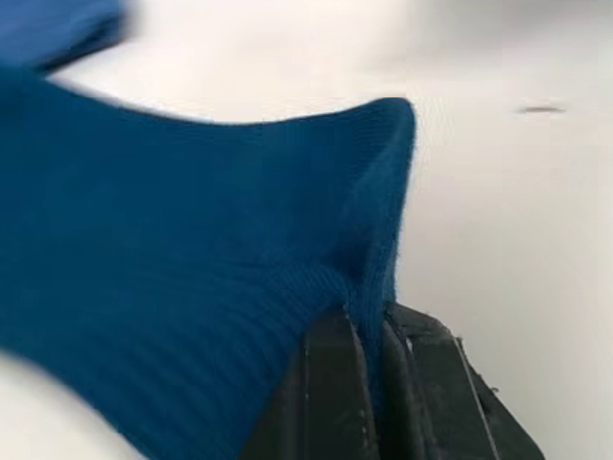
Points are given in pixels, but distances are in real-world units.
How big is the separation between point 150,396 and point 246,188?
0.164 ft

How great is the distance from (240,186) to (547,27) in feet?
0.325

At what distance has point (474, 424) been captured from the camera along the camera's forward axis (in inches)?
2.46

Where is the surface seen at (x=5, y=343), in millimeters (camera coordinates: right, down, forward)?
(-64, 24, 123)

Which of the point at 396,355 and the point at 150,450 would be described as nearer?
the point at 396,355

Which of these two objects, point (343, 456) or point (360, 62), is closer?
point (343, 456)

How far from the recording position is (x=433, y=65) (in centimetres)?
16.3

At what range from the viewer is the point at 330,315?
80 millimetres

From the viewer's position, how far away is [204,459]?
0.091 m

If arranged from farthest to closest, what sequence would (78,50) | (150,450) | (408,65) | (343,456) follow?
(78,50), (408,65), (150,450), (343,456)

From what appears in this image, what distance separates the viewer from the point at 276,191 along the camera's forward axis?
12.5 centimetres

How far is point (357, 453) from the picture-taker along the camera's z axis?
5.9 cm

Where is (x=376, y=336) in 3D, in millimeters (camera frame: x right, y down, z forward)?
(9, 14, 79)

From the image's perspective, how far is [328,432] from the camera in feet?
0.200

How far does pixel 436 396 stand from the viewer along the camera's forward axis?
65 mm

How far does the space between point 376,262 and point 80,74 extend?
154mm

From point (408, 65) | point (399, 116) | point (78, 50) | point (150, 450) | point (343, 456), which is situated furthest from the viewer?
point (78, 50)

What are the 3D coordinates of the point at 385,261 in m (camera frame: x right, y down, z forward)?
(0.013, 0.005, 0.093)

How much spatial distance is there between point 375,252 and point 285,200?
32 millimetres

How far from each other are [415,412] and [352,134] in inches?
2.85

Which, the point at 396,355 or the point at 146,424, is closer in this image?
the point at 396,355

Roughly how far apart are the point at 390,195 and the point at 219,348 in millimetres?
40

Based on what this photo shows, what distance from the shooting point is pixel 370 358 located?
3.10 inches
